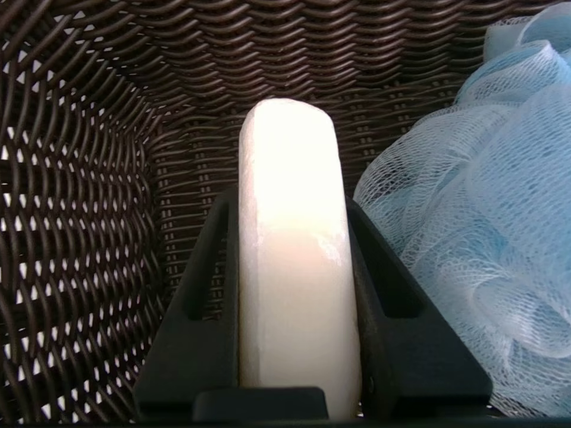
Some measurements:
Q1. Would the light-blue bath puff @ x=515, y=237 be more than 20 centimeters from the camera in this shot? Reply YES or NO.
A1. NO

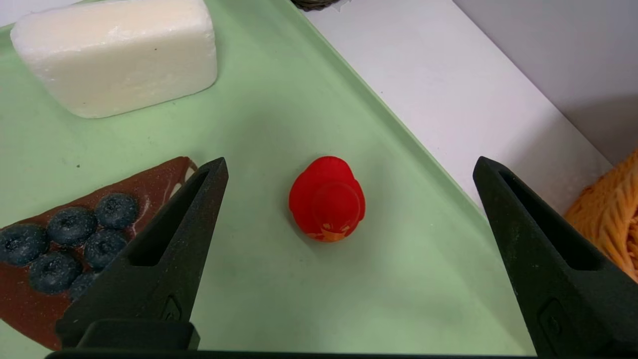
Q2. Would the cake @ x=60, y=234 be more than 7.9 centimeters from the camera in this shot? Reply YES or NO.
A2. YES

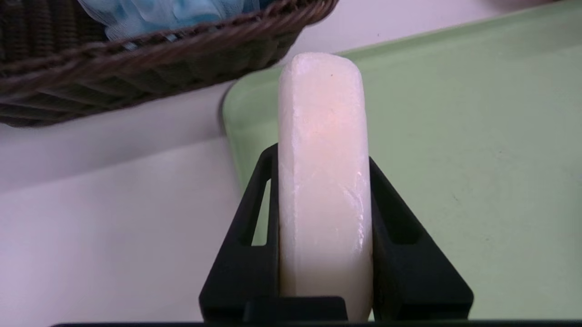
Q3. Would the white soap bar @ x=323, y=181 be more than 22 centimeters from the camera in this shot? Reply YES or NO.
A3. NO

